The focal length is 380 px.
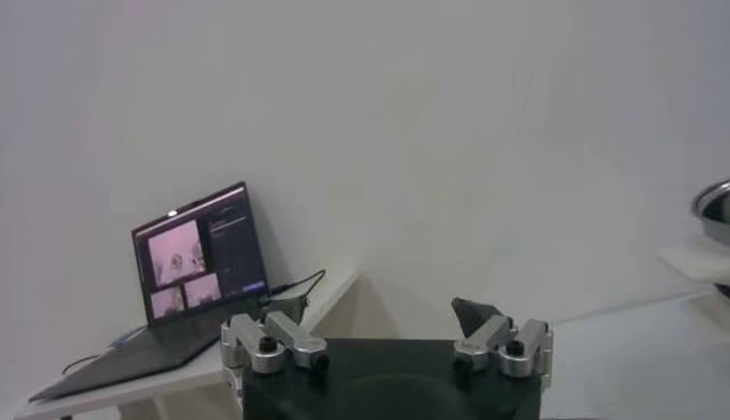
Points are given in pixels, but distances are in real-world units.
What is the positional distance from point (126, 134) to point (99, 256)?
347mm

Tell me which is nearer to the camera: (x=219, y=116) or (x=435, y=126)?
(x=435, y=126)

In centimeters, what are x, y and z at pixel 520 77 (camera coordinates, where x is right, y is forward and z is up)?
(26.0, 63.2, 22.8)

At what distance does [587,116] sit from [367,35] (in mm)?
410

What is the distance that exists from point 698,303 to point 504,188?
0.34 meters

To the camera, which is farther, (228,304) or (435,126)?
(228,304)

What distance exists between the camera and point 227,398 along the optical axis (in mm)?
937

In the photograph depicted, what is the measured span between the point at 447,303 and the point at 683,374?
36.2cm

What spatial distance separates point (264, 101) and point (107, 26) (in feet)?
1.48

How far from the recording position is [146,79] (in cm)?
86.6

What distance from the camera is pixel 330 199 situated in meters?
0.78

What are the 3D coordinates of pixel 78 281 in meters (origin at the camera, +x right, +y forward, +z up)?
(-0.813, 1.044, -0.195)

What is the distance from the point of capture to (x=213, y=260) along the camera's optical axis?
83.4 centimetres

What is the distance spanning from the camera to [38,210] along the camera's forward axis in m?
1.05

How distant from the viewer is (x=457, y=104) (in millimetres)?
670

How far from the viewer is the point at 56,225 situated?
3.387 ft

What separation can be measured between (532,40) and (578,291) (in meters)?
0.44

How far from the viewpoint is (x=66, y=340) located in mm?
1103

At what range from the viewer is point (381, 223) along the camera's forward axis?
2.466 feet

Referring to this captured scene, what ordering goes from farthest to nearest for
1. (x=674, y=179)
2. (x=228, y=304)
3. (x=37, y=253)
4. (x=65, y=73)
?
(x=37, y=253) → (x=65, y=73) → (x=228, y=304) → (x=674, y=179)

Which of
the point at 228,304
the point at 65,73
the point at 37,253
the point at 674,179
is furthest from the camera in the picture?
the point at 37,253

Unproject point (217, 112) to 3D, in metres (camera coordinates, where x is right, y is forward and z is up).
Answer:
(-0.330, 0.824, 0.219)

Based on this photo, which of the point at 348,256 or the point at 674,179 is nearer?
the point at 674,179
